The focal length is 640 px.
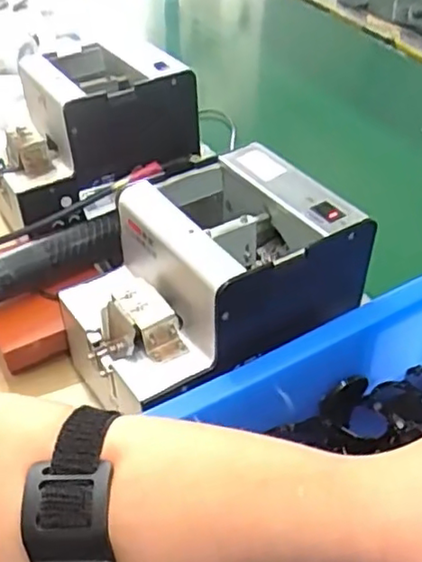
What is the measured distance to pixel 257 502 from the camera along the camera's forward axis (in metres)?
0.240

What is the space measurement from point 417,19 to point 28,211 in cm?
79.1

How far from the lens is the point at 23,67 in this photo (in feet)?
2.073

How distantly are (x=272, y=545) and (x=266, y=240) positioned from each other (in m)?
0.284

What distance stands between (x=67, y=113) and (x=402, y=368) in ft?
1.121

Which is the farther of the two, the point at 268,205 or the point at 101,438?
the point at 268,205

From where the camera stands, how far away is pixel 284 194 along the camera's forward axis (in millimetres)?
445

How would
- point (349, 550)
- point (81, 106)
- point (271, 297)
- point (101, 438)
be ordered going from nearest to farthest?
point (349, 550)
point (101, 438)
point (271, 297)
point (81, 106)

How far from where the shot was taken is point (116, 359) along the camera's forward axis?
412mm

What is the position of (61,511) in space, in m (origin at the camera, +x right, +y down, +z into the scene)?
(-0.060, 0.092, 0.247)

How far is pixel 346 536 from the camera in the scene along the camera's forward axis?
0.229 metres

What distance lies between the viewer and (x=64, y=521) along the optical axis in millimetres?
246

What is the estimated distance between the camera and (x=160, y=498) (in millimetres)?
245

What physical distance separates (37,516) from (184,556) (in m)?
0.061

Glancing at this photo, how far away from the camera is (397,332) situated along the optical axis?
0.453m

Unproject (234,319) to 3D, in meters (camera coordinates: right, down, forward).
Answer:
(0.015, 0.024, 0.390)

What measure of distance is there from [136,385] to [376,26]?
901mm

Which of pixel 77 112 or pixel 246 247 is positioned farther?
pixel 77 112

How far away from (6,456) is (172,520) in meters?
0.078

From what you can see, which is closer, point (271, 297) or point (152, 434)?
point (152, 434)

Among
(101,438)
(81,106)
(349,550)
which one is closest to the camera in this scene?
(349,550)

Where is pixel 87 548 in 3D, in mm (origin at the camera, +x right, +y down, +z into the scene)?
(-50, 108, 249)

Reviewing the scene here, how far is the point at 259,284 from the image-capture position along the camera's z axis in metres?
0.389
